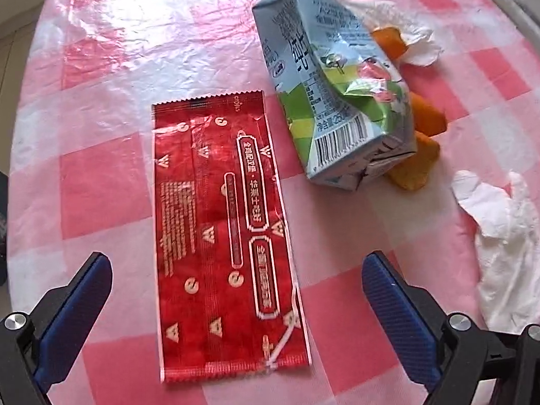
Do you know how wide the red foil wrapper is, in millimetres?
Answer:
roughly 65 mm
